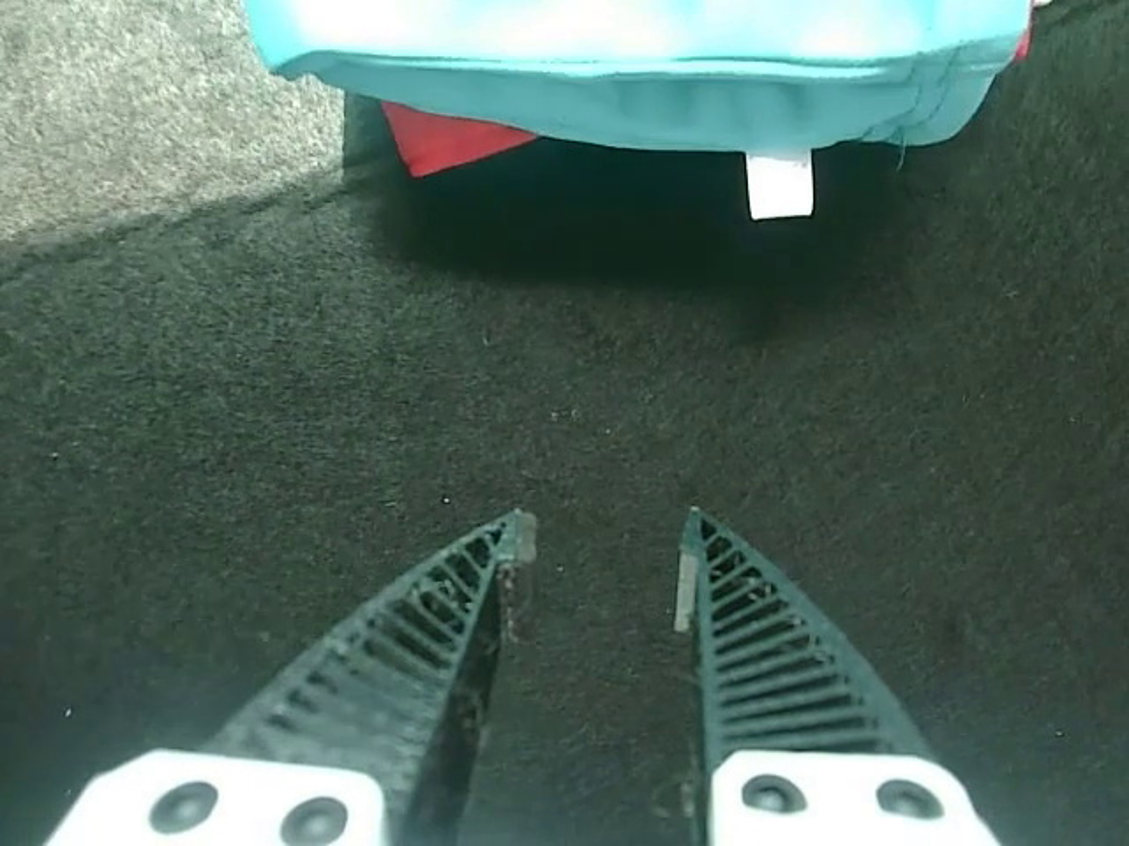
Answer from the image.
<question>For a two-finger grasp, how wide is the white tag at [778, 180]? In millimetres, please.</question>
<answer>about 15 millimetres</answer>
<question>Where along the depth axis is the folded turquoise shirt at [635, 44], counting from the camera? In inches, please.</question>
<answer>about 6 inches</answer>
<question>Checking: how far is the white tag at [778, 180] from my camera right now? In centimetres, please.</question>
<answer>about 18 centimetres</answer>
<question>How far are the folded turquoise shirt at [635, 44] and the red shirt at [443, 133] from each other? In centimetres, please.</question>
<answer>about 5 centimetres</answer>
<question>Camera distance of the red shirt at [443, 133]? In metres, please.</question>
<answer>about 0.18 metres</answer>
